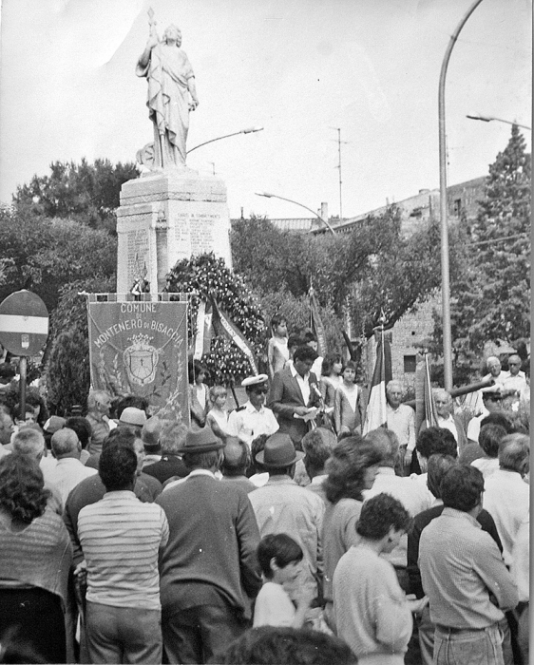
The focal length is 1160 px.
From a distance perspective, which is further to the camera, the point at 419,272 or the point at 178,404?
the point at 419,272

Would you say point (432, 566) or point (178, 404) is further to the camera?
point (178, 404)

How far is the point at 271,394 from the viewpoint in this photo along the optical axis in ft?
30.3

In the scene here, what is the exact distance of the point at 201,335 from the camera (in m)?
13.8

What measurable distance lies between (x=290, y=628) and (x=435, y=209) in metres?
31.5

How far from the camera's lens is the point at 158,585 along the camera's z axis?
16.6 feet

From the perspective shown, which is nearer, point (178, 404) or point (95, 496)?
point (95, 496)

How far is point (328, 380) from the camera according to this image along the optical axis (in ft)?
32.0

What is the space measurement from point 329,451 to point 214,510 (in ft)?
3.10

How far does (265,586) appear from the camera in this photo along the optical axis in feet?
14.8

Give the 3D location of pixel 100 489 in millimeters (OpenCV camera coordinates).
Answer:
(-785, 740, 5477)

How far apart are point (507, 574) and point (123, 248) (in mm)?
14554

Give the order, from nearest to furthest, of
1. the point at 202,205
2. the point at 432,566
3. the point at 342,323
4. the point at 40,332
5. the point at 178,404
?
the point at 432,566 < the point at 40,332 < the point at 178,404 < the point at 202,205 < the point at 342,323

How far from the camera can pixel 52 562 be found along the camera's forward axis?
5.16 metres

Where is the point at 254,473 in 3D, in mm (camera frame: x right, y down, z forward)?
(-76, 841, 6941)

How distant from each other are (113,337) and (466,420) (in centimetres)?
318

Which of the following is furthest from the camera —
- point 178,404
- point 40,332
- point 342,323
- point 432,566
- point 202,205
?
point 342,323

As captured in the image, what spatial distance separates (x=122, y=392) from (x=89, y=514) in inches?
206

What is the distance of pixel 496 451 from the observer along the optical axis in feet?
20.0

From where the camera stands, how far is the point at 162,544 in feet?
16.6

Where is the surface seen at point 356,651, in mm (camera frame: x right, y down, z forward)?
(339, 1205, 4398)

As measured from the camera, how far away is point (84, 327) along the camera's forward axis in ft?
62.2

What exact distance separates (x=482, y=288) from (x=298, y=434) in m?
17.1
